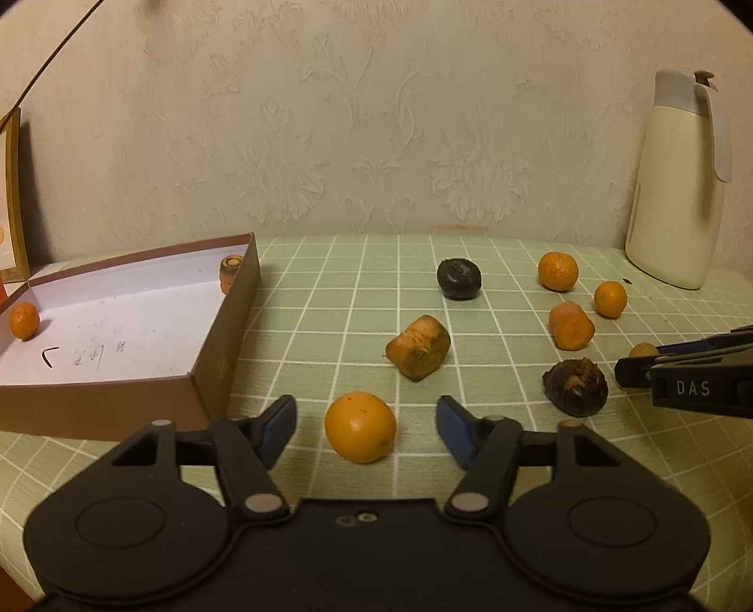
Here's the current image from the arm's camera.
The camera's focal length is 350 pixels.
Any idea how wide the greenish carrot chunk is in m?
Answer: 0.036
Which one is less deep in the scene, the greenish carrot chunk or the dark round fruit?
Answer: greenish carrot chunk
Which is further off, the small orange or the brown box?
Answer: brown box
